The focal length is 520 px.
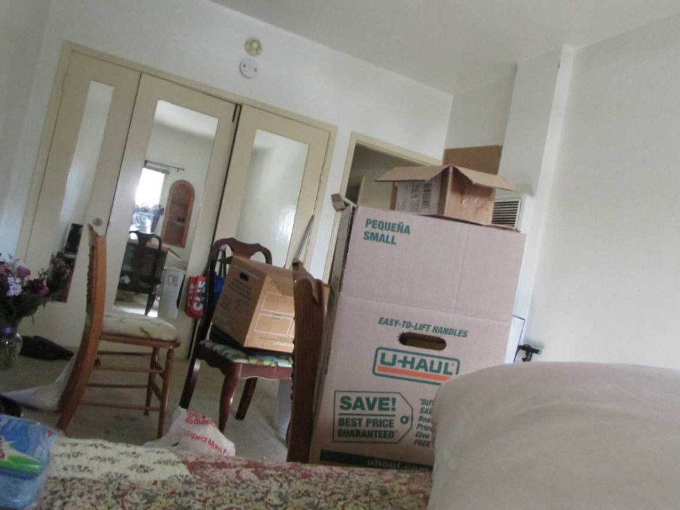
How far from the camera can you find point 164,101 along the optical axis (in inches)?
147

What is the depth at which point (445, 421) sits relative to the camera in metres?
0.63

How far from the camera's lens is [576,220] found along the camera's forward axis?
3.17 metres

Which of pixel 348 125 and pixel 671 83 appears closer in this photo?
pixel 671 83

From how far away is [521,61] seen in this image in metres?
3.76

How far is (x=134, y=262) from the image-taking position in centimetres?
375

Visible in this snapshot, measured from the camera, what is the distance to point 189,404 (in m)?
2.73

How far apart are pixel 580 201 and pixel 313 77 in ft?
7.35

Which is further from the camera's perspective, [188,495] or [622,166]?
[622,166]

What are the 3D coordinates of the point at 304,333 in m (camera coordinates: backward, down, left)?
(-1.03, 0.16, 0.07)

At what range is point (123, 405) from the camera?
225cm

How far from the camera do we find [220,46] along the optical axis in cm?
384

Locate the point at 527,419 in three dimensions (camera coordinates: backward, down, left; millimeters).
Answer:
(-509, 162, -185)

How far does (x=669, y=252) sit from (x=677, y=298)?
0.24m

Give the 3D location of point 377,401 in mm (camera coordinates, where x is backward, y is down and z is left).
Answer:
(-979, 277, -71)

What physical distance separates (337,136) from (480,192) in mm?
3060

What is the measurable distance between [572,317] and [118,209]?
10.0 ft

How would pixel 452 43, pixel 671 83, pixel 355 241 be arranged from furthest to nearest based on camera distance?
pixel 452 43
pixel 671 83
pixel 355 241

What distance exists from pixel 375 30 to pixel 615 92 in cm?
166

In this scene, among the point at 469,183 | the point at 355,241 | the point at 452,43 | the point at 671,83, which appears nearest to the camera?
the point at 355,241

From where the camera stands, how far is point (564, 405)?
51 cm

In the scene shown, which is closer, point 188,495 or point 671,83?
point 188,495

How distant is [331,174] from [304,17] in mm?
1190
